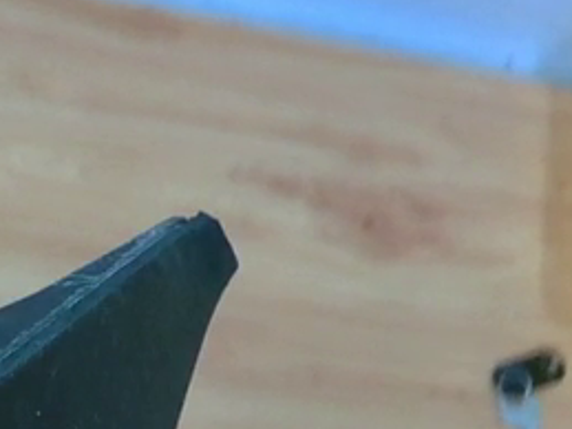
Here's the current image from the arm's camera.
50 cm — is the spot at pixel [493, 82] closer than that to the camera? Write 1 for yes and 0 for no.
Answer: 0
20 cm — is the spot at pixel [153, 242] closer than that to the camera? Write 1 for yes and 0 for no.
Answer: 1
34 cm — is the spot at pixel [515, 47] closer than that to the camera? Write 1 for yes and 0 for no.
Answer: 0
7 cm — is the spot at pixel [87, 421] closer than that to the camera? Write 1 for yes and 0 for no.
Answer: 0
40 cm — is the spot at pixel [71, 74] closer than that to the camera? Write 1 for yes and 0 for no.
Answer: 0
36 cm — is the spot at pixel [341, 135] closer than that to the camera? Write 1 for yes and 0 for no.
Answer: 0
